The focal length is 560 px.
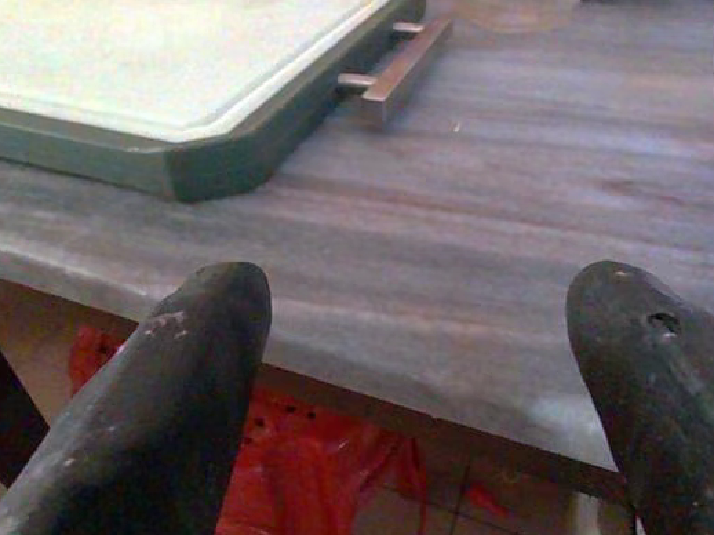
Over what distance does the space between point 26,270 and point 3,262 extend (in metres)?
0.010

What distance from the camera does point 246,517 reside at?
0.487 metres

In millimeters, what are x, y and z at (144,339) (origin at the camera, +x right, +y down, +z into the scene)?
(-27, 9, 74)

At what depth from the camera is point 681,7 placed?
430 mm

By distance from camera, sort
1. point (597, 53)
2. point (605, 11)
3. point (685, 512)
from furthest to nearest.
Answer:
1. point (605, 11)
2. point (597, 53)
3. point (685, 512)

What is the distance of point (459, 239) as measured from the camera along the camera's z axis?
19.1 centimetres

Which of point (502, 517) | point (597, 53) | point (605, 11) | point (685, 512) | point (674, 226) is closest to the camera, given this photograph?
point (685, 512)

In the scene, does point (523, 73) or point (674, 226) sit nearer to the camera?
point (674, 226)

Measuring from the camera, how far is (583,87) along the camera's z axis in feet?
0.976

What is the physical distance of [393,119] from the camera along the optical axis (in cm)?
26.2

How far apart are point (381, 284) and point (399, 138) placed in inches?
3.86

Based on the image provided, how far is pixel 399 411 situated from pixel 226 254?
0.246 feet

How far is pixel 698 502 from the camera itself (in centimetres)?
6.0

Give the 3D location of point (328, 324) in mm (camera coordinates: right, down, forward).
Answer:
(-8, 16, 160)

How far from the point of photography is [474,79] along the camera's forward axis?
0.303 metres

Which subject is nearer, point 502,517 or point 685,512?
point 685,512

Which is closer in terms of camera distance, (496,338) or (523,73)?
(496,338)

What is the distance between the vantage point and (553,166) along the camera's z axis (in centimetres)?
23.1

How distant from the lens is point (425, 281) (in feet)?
0.572

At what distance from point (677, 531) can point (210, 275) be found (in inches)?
2.98

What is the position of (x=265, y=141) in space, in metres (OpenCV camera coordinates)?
(-0.034, -0.048, 0.213)
